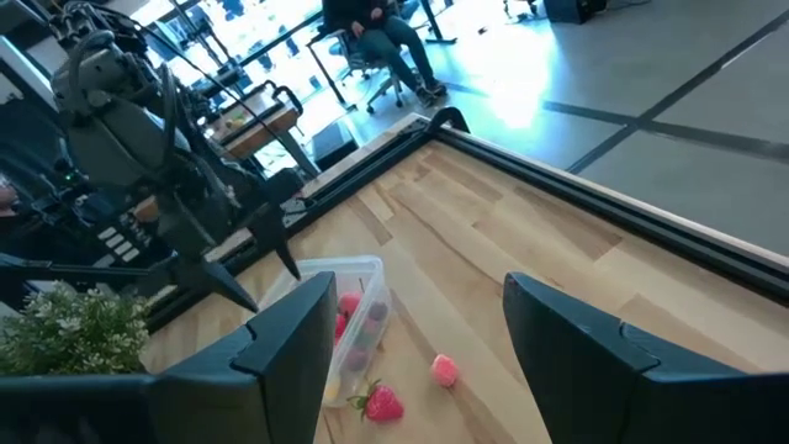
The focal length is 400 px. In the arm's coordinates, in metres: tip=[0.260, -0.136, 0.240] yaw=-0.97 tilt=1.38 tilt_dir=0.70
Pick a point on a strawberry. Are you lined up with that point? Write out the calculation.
Strawberry: at (379, 406)
Where the gripper would land if it went straight down: below the picture
Error right in the picture ≈ -0.138 m
Error up in the picture ≈ 0.135 m
Picture right, in the arm's axes = (cos(yaw), sin(yaw)) = (cos(-0.97), sin(-0.97)) = (0.565, -0.825)
Picture up, in the arm's axes = (-sin(yaw), cos(yaw)) = (0.825, 0.565)
Move = error right × picture right + error up × picture up = -0.138 × (0.565, -0.825) + 0.135 × (0.825, 0.565) = (0.033, 0.190) m
New position = tip + move = (0.260, -0.136) + (0.033, 0.190) = (0.293, 0.054) m
Distance to move = √(0.033² + 0.190²) = 0.193 m
Lined up (within 0.02 m)? 0.193 ≥ 0.02, so no
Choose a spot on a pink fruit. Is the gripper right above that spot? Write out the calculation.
Pink fruit: at (441, 369)
Where the gripper would land if it went straight down: below the picture
Error right in the picture ≈ -0.074 m
Error up in the picture ≈ 0.154 m
Picture right, in the arm's axes = (cos(yaw), sin(yaw)) = (cos(-0.97), sin(-0.97)) = (0.565, -0.825)
Picture up, in the arm's axes = (-sin(yaw), cos(yaw)) = (0.825, 0.565)
Move = error right × picture right + error up × picture up = -0.074 × (0.565, -0.825) + 0.154 × (0.825, 0.565) = (0.085, 0.148) m
New position = tip + move = (0.260, -0.136) + (0.085, 0.148) = (0.345, 0.012) m
Distance to move = √(0.085² + 0.148²) = 0.171 m
Lined up (within 0.02 m)? 0.171 ≥ 0.02, so no
